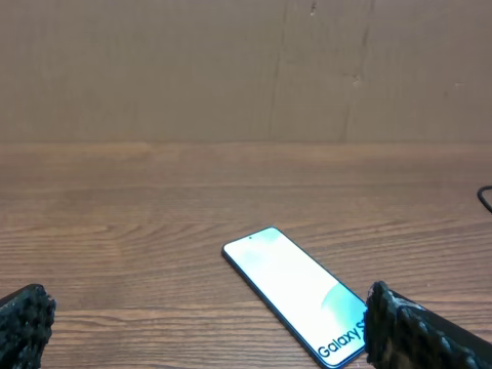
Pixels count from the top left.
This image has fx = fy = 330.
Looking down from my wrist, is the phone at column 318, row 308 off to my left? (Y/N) N
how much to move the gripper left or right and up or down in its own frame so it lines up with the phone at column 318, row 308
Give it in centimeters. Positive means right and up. 9.4, -15.5
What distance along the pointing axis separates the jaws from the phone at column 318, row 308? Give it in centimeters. 14.5
